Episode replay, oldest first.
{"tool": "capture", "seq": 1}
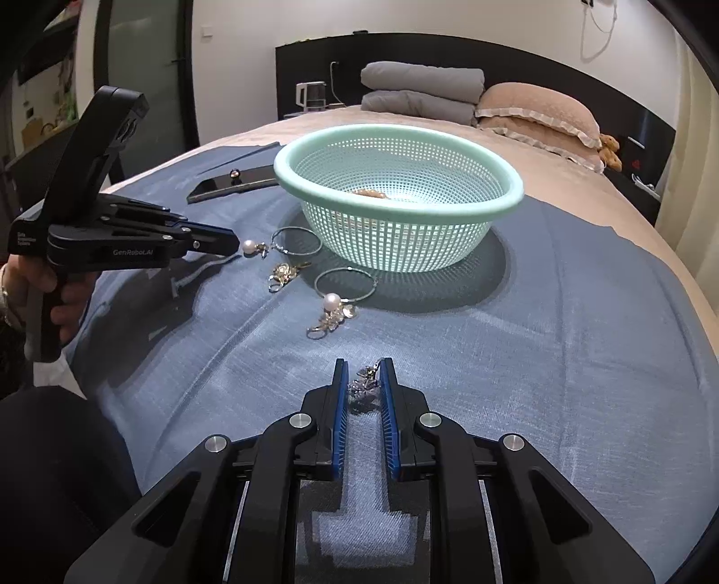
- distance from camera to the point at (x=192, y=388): 13.1 cm
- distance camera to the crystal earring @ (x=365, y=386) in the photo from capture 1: 12.3 cm
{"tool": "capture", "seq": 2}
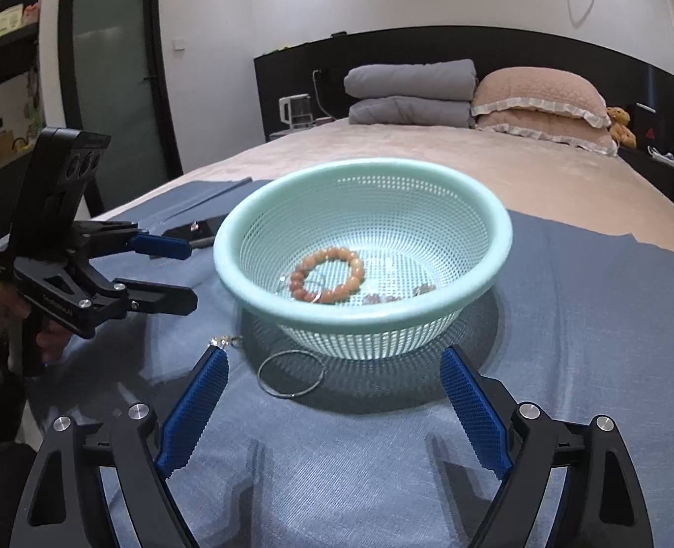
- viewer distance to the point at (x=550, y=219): 31.5 cm
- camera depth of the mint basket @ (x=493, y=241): 15.6 cm
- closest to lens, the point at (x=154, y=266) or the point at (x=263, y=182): the point at (x=154, y=266)
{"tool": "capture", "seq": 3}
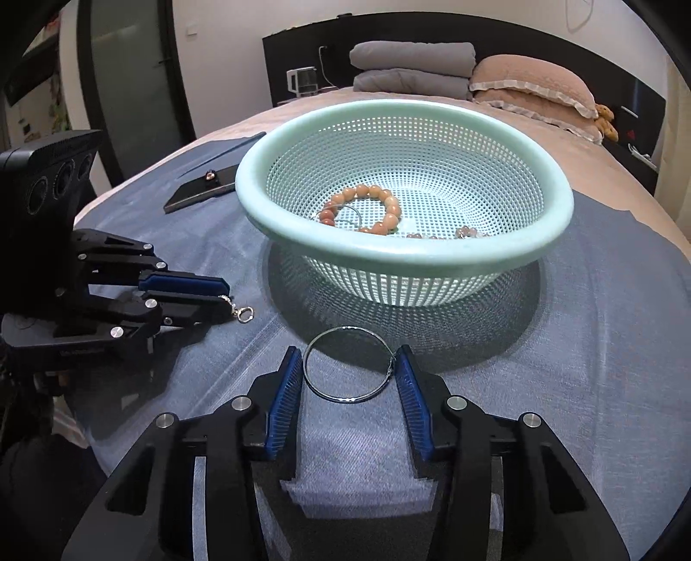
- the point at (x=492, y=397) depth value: 10.3 cm
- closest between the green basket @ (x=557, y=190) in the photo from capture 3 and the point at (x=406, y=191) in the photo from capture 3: the green basket @ (x=557, y=190) in the photo from capture 3
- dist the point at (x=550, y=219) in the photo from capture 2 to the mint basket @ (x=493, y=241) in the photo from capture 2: 25.0 cm
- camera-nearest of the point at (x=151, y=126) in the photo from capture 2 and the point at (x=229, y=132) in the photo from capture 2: the point at (x=151, y=126) in the photo from capture 2
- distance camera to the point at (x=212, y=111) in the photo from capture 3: 139.7 cm
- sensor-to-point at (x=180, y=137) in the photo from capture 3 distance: 129.4 cm
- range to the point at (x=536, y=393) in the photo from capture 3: 9.9 cm
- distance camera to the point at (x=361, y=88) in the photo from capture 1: 143.7 cm
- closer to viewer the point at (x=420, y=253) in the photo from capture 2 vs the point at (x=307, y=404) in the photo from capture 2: the point at (x=307, y=404) in the photo from capture 2
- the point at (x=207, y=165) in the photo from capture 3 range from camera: 37.2 cm
